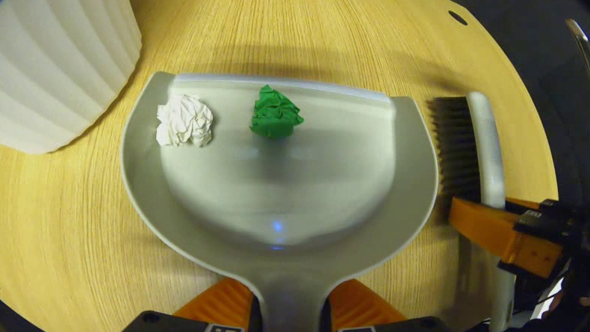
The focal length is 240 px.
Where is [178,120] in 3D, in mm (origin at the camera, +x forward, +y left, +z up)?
(155, 83, 38)

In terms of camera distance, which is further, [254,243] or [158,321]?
[254,243]

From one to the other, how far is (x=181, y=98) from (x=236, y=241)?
124 mm

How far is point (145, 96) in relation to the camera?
137 mm

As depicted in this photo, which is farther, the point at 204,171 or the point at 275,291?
the point at 204,171

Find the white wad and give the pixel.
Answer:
(184, 120)

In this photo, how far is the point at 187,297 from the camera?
0.147m

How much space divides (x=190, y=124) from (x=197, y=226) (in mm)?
81

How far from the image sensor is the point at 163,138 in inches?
5.98

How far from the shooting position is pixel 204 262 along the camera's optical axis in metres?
0.105

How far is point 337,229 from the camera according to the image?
0.158 m

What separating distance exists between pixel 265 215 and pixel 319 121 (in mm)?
91

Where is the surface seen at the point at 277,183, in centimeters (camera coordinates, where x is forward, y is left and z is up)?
(16.9, 1.2, -1.4)

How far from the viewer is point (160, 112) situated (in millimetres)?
153

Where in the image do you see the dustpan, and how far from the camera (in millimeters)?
[288, 211], 162 millimeters

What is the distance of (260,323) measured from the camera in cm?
8.3

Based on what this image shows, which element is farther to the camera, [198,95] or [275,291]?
[198,95]

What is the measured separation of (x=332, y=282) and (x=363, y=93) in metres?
0.162

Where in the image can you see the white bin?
(49, 61)

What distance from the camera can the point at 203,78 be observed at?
166 millimetres
